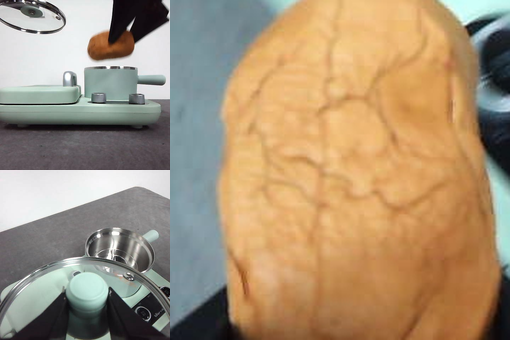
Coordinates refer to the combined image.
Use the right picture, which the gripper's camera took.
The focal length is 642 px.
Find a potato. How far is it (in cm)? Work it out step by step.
Pixel: (355, 217)
Endpoints: (222, 233), (492, 203)
Apparent span = sqrt((492 - 222)^2 + (233 - 203)^2) = 272 px
Physical span ≈ 4.3 cm
Depth = focal length * physical span / apparent span = 642 * 4.3 / 272 = 10.1 cm
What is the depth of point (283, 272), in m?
0.096
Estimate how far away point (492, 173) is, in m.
0.236
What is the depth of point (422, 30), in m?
0.111
